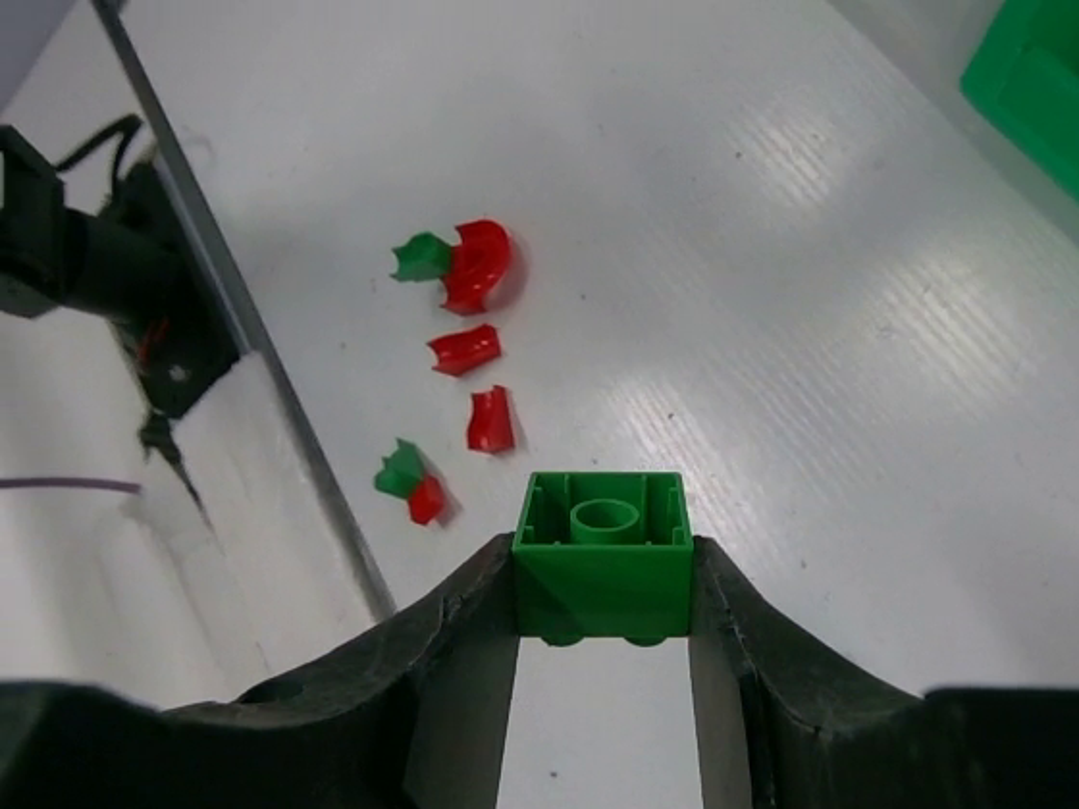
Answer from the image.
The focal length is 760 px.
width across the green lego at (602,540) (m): 0.030
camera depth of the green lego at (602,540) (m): 0.136
